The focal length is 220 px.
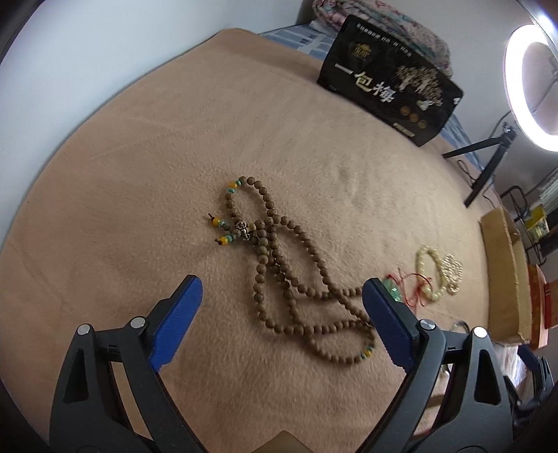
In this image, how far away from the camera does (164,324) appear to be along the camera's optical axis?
0.223 feet

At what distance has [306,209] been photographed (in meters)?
0.177

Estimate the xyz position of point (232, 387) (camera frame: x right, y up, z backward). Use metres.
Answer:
(-0.030, -0.106, -0.102)

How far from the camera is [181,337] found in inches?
3.14

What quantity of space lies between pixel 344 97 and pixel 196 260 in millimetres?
340

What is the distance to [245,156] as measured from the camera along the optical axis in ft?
0.604

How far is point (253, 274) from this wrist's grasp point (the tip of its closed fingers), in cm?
2.1

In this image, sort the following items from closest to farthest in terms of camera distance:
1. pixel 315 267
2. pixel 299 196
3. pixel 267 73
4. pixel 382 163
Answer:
pixel 315 267
pixel 299 196
pixel 382 163
pixel 267 73

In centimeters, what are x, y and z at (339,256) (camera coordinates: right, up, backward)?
(4.8, -3.0, -16.6)

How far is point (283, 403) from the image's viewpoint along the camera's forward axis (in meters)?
0.104

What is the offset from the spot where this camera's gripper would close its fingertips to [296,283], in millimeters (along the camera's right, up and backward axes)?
(11, -8, -8)

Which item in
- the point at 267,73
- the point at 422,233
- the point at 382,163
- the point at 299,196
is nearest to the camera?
the point at 299,196

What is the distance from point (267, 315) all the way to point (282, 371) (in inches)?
1.63

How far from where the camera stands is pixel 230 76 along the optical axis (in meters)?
0.244

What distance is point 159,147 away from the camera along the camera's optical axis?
0.532 feet

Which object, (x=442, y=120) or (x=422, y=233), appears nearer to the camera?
(x=422, y=233)

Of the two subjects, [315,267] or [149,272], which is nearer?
[149,272]

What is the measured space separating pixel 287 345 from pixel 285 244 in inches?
2.88

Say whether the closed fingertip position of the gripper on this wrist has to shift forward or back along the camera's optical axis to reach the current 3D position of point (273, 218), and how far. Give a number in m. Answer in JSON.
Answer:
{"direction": "forward", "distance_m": 0.028}

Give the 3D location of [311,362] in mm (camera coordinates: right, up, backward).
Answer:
(22, -98, -122)

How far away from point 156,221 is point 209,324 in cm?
8.0

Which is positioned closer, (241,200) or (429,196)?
(241,200)

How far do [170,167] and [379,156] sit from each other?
0.246m

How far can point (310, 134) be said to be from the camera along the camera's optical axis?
8.95 inches

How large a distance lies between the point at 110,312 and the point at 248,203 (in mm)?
131

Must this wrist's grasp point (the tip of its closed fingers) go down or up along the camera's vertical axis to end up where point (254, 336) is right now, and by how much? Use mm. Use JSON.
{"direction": "down", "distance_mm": 39}

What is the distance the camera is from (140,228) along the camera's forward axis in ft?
0.424
